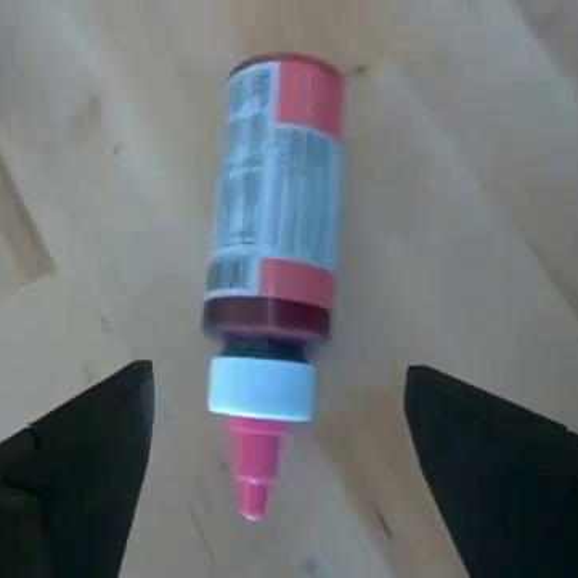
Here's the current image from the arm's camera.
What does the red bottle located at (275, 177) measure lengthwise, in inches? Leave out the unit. 4.7
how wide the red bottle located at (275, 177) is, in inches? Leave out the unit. 1.3
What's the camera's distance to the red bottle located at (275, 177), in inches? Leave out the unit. 5.1
